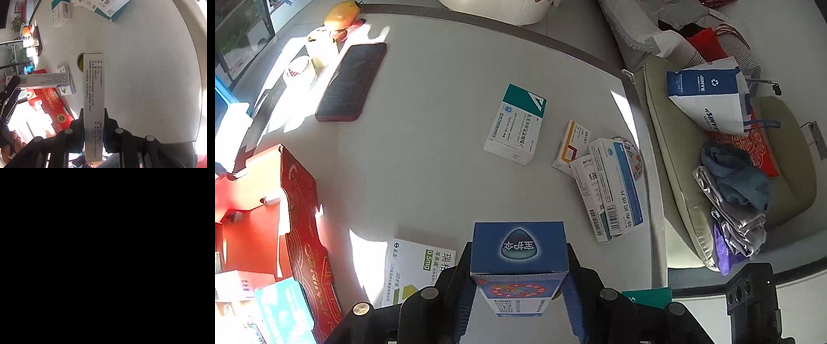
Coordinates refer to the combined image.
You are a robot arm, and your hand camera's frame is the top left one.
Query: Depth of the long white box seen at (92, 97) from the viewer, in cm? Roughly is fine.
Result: 8 centimetres
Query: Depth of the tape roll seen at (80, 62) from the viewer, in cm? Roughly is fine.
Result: 25 centimetres
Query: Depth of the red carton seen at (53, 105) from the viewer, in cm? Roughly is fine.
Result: 34 centimetres
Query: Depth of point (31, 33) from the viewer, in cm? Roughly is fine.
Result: 40 centimetres
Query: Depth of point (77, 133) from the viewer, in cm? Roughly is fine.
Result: 7 centimetres
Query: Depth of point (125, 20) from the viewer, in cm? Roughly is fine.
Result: 16 centimetres
